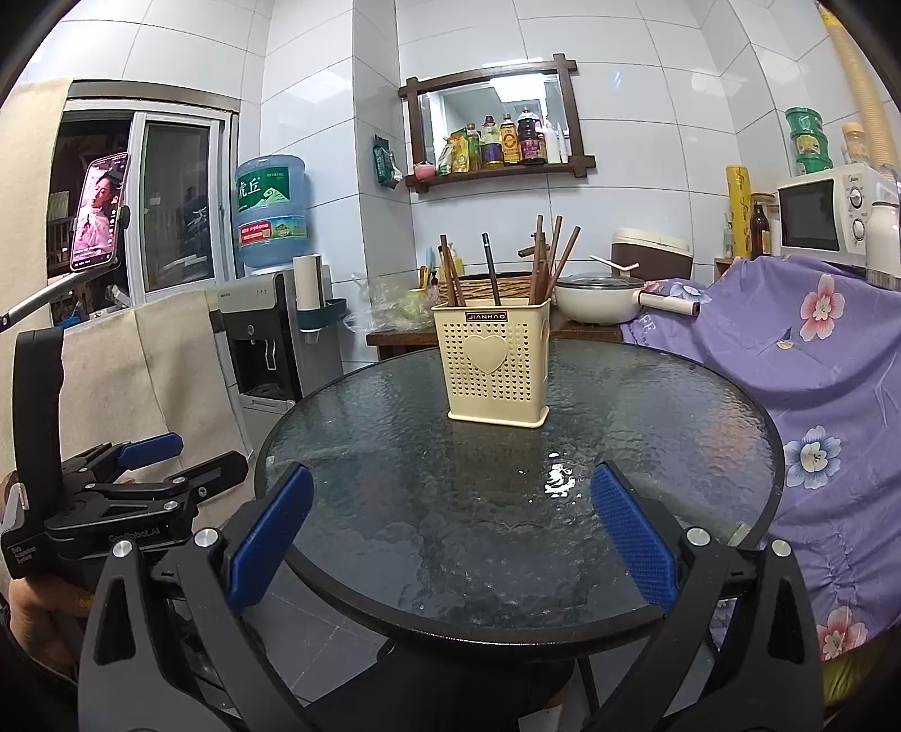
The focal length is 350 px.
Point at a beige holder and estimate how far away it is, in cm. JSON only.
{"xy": [493, 347], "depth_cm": 41.6}
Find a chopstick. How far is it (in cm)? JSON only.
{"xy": [561, 265], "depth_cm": 41.7}
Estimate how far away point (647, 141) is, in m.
1.001
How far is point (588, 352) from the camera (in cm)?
70.7
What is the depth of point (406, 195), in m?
1.359
